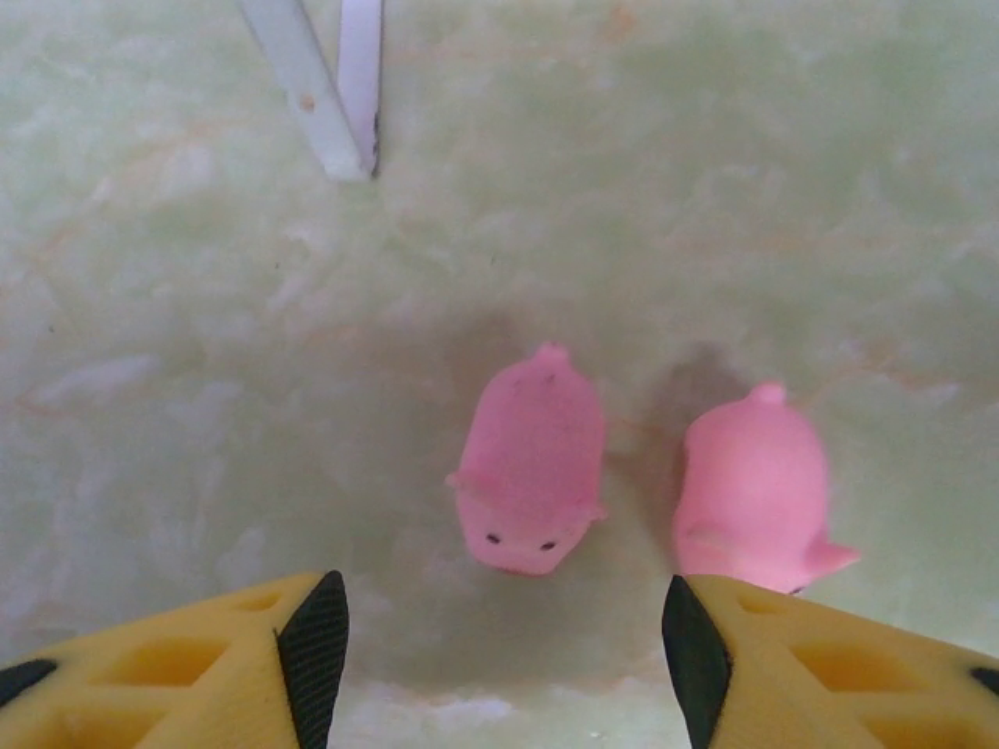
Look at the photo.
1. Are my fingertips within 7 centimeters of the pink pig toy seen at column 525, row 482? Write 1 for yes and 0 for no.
1
